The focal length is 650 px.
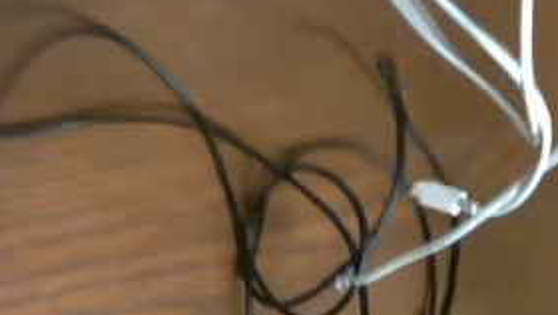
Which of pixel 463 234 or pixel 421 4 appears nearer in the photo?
pixel 463 234

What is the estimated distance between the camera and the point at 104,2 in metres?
0.42

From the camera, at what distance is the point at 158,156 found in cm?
40.7

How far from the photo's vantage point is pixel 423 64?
0.53m

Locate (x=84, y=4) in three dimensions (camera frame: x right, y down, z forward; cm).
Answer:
(-11.4, -9.1, 41.8)

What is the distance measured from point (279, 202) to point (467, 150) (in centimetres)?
18.5

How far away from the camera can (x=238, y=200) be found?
1.383 ft

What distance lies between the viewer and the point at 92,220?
0.38 meters

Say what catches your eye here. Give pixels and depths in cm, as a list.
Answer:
- knot (359, 256): 45.0 cm

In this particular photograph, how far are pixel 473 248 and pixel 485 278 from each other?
0.03 m

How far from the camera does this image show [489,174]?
530mm

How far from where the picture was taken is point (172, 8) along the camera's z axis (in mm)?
443

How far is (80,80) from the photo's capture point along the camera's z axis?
40.1 centimetres

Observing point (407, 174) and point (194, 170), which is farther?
point (407, 174)

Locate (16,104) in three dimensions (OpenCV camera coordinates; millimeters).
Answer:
(-140, -28, 382)

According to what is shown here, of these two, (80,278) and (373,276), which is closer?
(80,278)

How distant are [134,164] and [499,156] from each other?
31.0 cm

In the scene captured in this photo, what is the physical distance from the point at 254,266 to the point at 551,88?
36.6 centimetres
